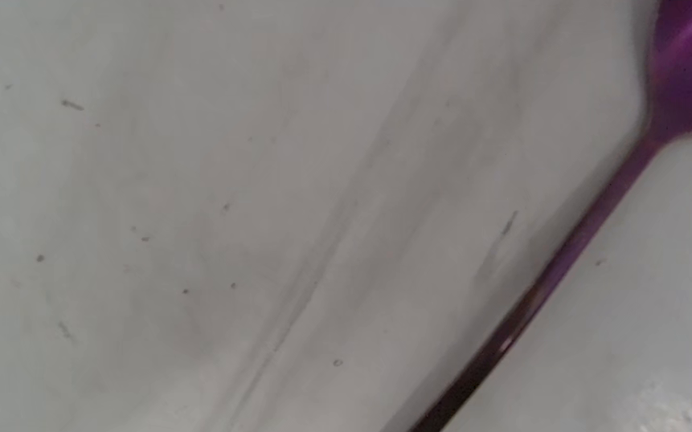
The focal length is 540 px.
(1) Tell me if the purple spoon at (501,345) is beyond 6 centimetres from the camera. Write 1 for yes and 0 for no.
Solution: 1
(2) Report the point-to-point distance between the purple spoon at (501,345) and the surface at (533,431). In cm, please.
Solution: 1.9 centimetres
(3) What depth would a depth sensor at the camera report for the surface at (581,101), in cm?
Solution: 11.2 centimetres
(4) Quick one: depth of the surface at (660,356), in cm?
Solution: 11.1 centimetres
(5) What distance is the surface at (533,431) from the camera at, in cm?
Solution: 11.5 centimetres
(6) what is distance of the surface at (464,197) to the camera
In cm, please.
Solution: 11.5 centimetres
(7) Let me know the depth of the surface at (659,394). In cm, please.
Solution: 11.1 centimetres
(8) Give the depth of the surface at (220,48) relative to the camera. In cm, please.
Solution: 12.1 centimetres
